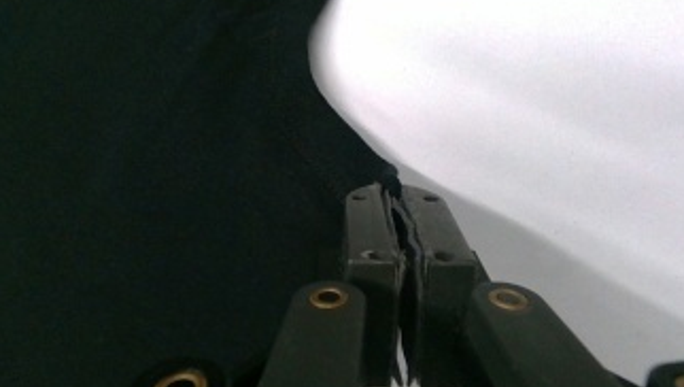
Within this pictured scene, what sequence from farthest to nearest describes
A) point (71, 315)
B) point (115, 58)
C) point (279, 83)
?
point (115, 58) → point (279, 83) → point (71, 315)

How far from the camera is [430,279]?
0.250 ft

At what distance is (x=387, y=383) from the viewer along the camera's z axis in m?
0.08

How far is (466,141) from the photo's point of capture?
12.6cm

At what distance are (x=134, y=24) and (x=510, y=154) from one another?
5.83 inches

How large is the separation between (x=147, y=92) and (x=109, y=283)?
0.237ft

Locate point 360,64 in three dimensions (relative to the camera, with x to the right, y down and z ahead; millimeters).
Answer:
(6, -41, 145)

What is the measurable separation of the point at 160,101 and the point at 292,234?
0.08 meters

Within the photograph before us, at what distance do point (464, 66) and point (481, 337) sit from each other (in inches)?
3.63

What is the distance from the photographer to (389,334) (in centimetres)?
7.9

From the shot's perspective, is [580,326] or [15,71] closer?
[580,326]

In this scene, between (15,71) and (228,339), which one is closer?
(228,339)

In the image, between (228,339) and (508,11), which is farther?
(508,11)

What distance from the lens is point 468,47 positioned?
0.452ft

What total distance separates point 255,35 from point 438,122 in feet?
0.24

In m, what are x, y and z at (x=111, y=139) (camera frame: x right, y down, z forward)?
(-0.079, -0.018, 0.157)

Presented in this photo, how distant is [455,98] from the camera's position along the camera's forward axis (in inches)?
5.20

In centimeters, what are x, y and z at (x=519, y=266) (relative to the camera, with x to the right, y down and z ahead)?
(4.2, 1.7, 11.0)

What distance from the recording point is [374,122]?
0.13 m

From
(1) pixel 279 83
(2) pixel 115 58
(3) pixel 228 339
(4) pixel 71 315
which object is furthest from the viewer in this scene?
(2) pixel 115 58

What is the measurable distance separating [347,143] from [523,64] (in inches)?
2.22

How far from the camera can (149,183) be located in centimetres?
13.8

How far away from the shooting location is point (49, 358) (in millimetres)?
115
